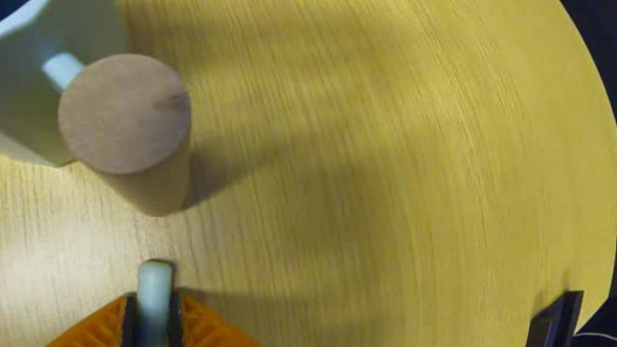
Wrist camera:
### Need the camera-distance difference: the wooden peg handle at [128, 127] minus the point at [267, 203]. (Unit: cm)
-11.0 centimetres

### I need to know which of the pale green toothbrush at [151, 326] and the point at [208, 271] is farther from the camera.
the point at [208, 271]

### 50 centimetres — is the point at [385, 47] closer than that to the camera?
yes

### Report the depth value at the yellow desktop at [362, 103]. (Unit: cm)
18.8 centimetres

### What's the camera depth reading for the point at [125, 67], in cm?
5.3 centimetres

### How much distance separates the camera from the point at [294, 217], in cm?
16.4 centimetres

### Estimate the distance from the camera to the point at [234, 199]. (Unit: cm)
15.7 centimetres

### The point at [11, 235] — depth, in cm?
11.9 centimetres

